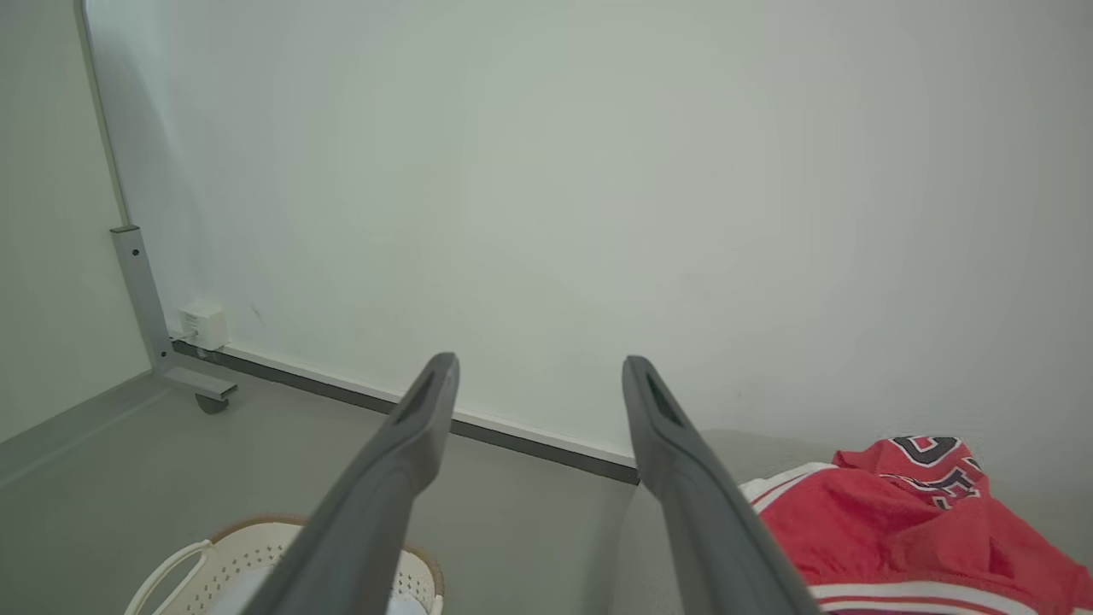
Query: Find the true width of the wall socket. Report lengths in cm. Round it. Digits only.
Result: 10
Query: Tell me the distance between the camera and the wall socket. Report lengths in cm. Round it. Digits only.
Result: 93
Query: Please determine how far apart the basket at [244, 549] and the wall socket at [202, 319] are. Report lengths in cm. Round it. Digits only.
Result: 67
